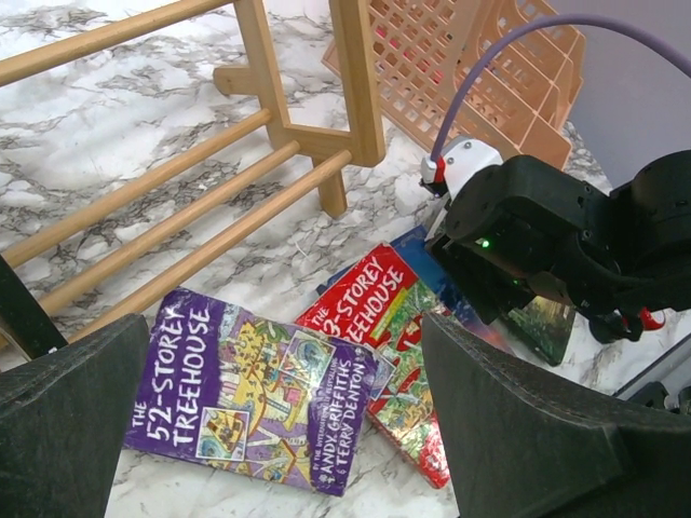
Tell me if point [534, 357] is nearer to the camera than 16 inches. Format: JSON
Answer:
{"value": false}
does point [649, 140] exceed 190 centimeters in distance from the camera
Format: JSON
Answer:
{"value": false}
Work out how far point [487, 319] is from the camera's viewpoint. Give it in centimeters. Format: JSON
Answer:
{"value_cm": 45}
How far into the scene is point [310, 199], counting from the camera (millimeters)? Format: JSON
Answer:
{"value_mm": 522}
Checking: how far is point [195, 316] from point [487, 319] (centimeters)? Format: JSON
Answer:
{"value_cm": 27}
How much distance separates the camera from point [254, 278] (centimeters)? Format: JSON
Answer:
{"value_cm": 46}
